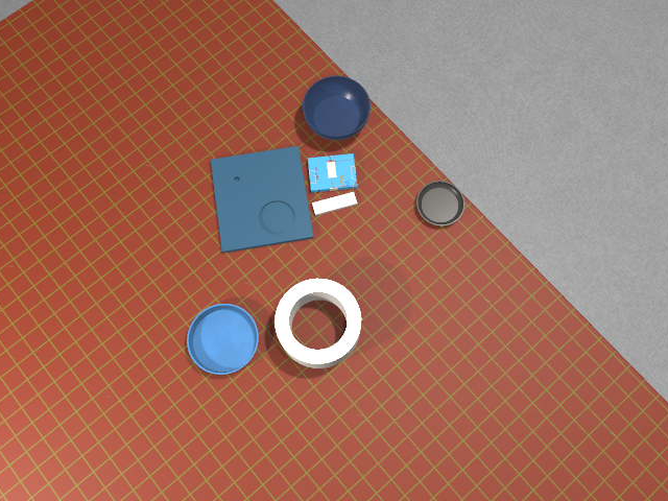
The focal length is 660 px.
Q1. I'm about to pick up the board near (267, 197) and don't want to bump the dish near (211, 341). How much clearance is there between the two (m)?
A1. Approx. 0.077 m.

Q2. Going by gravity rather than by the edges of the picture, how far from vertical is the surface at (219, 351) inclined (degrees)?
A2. Approx. 90 degrees.

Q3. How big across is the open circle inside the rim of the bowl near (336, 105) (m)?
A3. Approx. 0.096 m.

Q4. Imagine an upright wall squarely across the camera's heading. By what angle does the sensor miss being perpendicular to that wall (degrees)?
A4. Approx. 17 degrees.

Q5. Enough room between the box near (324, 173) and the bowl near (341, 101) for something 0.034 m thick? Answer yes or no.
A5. No.

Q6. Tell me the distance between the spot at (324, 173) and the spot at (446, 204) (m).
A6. Approx. 0.183 m.

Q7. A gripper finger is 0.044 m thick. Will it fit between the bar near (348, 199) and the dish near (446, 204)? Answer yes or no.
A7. Yes.

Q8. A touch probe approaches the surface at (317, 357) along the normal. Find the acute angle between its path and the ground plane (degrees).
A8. Approx. 89 degrees.

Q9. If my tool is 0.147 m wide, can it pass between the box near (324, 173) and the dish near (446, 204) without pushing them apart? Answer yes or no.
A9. No.

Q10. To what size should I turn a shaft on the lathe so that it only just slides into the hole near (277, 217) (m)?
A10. Approx. 0.051 m.

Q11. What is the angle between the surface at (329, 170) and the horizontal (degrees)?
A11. Approx. 0 degrees.

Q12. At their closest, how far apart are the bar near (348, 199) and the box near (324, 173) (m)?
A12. Approx. 0.007 m.

